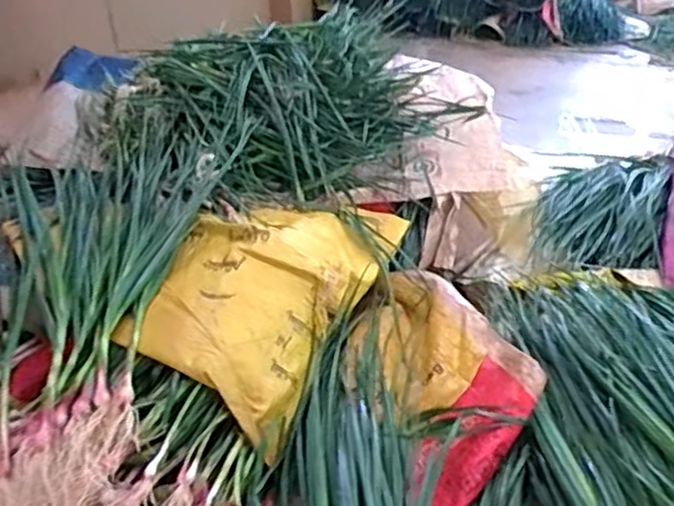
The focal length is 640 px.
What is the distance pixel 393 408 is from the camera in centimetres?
78.2

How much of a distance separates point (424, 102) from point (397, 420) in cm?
58.2

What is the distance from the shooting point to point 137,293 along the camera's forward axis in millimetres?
758

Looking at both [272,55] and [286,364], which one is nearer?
[286,364]

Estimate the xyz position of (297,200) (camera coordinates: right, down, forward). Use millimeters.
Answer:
(-63, -84, 1024)

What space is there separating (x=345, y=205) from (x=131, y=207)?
1.112 ft

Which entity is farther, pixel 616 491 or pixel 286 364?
pixel 286 364

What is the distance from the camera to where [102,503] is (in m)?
0.593

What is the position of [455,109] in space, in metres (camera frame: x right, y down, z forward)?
(0.206, -0.249, 1.108)

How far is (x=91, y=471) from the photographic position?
589 millimetres

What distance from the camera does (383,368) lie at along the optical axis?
826 mm

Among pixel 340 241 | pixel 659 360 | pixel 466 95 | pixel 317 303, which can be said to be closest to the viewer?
pixel 659 360

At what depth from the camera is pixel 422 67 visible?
1.179m

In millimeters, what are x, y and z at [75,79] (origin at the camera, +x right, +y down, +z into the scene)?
(-535, -355, 1303)

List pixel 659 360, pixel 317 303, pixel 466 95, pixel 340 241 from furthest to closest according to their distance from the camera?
pixel 466 95 > pixel 340 241 > pixel 317 303 > pixel 659 360

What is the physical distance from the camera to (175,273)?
0.801 m

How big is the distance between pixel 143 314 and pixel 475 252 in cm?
57.5

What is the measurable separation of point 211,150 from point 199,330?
0.398 meters

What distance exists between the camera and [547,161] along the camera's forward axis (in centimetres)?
124.6

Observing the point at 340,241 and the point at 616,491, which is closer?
the point at 616,491

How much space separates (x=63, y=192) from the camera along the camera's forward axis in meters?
0.839

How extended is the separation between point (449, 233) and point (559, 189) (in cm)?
23.1

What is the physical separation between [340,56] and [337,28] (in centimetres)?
9.8
